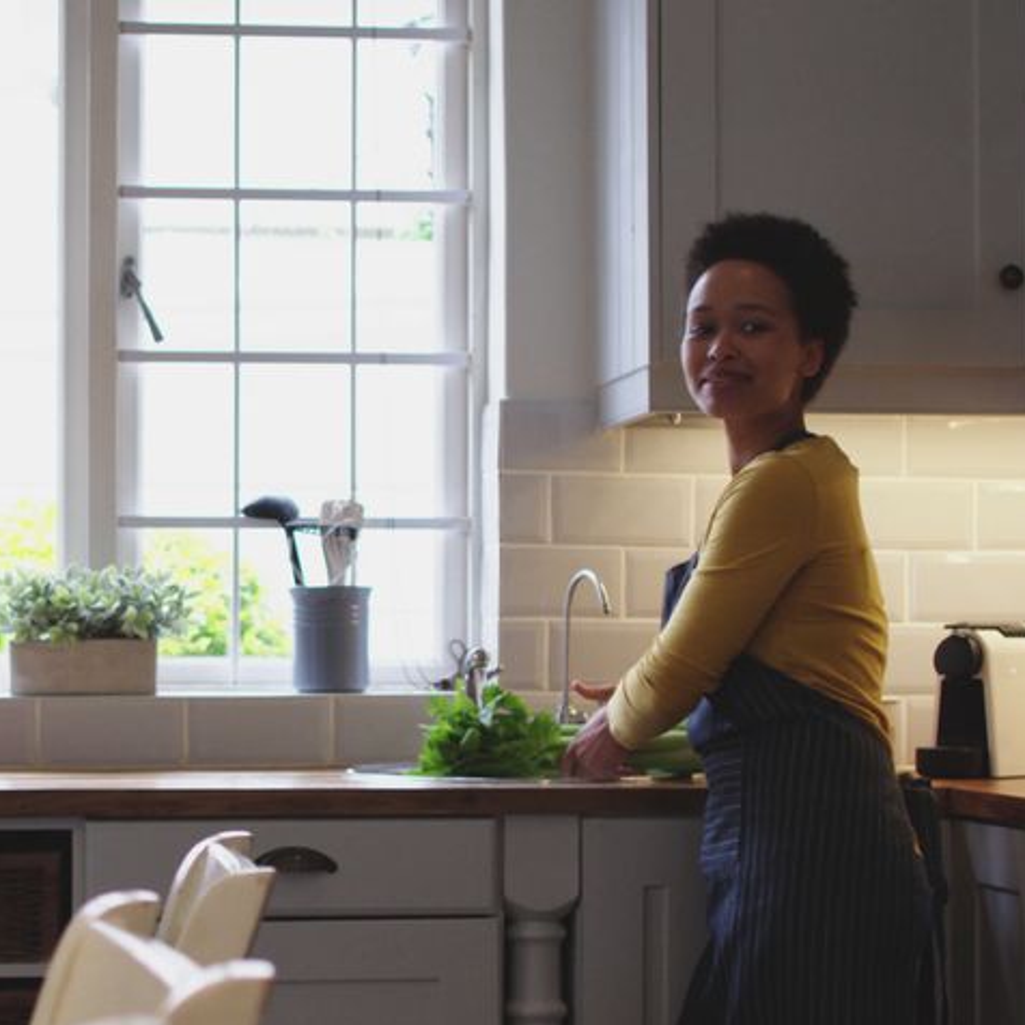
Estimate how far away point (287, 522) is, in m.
3.66
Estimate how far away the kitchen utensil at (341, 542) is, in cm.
365.0
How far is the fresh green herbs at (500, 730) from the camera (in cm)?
321.1
